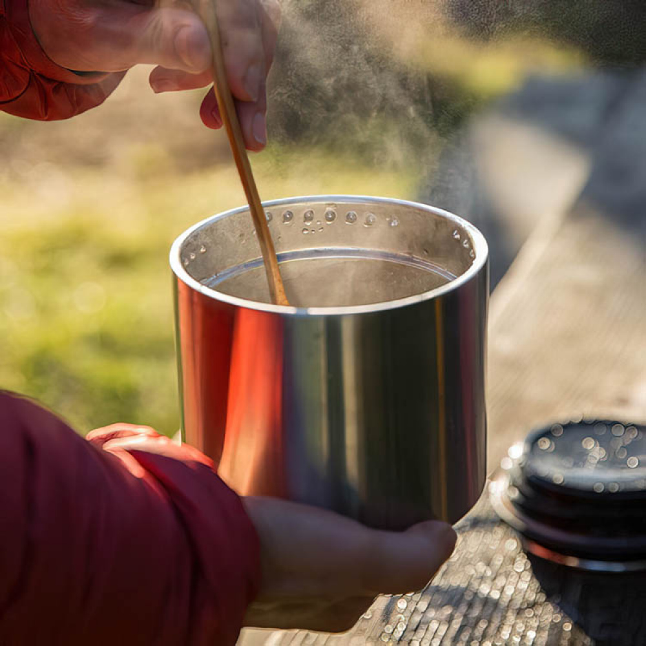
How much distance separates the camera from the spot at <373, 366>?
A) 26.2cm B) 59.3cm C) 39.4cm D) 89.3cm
C
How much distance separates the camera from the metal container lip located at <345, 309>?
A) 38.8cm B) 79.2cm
A
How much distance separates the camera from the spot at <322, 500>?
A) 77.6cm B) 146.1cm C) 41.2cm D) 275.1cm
C
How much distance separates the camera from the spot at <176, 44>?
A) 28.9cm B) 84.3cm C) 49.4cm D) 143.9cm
C
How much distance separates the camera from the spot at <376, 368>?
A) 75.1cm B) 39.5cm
B
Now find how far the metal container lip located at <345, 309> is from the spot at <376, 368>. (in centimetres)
2.1cm
